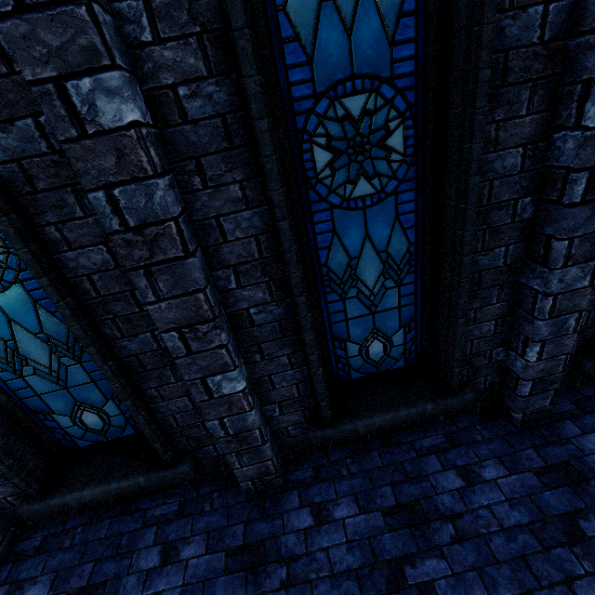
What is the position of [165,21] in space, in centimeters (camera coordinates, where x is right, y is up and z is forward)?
(-68, 144, 155)

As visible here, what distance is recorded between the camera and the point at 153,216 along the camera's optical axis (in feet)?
5.68

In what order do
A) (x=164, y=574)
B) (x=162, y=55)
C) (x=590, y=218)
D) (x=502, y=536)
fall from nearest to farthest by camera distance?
(x=162, y=55) < (x=590, y=218) < (x=502, y=536) < (x=164, y=574)

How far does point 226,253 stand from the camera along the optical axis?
85.6 inches

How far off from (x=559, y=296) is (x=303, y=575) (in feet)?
10.4

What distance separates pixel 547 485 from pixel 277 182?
3553 mm

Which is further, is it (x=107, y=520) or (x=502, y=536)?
(x=107, y=520)

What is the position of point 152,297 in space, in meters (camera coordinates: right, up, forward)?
(-0.96, 0.00, 1.97)

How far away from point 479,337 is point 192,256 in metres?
2.74

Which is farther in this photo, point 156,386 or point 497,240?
point 156,386

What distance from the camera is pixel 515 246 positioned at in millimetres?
2484

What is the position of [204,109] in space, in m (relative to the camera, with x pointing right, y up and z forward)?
(-0.55, 1.11, 1.75)

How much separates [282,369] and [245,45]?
2332 mm

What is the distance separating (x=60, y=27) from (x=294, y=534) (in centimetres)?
386

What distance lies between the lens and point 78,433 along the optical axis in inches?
123

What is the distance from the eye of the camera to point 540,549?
2375 millimetres

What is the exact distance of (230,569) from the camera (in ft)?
8.72

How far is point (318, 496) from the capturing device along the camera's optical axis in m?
3.03

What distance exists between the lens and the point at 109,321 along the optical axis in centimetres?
230

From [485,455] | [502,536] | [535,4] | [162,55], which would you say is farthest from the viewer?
[485,455]

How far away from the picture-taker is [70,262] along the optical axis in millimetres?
2055

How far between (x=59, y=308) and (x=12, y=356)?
1067mm
